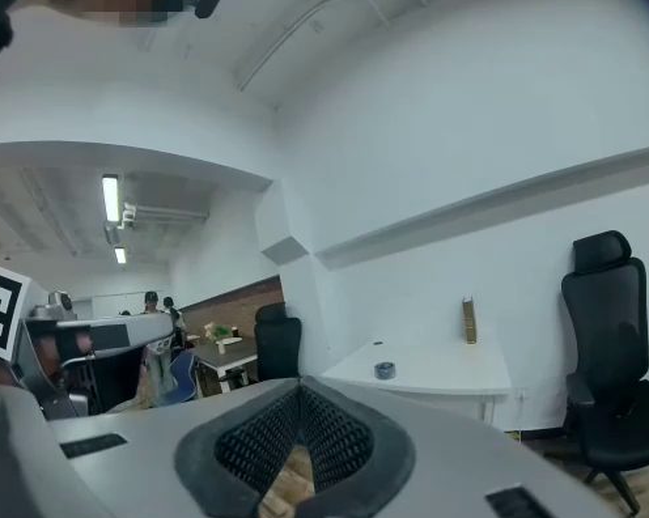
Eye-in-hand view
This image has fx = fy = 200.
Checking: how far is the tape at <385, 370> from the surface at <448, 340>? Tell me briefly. It comes to 0.55 m.
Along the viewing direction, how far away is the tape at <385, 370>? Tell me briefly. I'd say 0.71 m.
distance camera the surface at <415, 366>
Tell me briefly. Roughly 0.77 m from the viewpoint.
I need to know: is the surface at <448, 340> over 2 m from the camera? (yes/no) no
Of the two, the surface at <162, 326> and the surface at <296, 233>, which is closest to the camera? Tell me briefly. Pretty sure it's the surface at <162, 326>.
